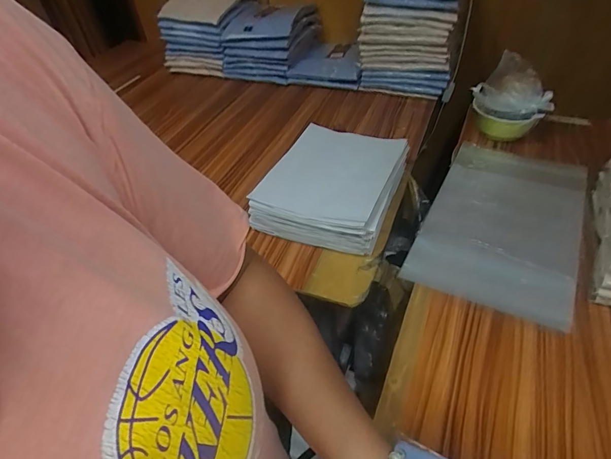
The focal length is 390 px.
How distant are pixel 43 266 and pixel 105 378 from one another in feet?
0.144

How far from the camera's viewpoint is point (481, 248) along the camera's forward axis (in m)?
0.599

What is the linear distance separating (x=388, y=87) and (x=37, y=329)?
1047 mm

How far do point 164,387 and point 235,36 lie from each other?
116.6 cm

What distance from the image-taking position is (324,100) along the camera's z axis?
1.105 meters

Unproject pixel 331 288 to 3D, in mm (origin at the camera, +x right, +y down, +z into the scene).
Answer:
(39, 89, 596)

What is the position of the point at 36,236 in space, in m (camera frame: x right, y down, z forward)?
(-0.092, 0.003, 0.133)

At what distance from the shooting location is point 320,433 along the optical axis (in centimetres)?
25.4

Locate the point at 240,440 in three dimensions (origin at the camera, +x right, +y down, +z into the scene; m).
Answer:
(-0.028, 0.093, 0.171)

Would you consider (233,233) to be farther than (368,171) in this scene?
No

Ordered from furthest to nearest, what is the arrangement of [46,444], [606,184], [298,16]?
[298,16] > [606,184] > [46,444]

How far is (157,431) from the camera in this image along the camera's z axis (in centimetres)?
14.3

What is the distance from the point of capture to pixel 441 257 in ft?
2.006

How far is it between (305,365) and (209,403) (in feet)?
0.436

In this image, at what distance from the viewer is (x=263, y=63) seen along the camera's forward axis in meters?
1.139

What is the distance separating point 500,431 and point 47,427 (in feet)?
1.500

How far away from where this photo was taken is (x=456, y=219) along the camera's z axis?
2.118 feet

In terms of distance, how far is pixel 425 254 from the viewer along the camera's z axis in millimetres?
622

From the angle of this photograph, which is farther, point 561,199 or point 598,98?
point 598,98

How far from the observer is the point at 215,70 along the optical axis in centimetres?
124.1

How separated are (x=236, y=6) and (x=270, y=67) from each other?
8.76 inches

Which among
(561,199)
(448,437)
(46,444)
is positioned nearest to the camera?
(46,444)

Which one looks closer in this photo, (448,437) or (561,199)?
(448,437)
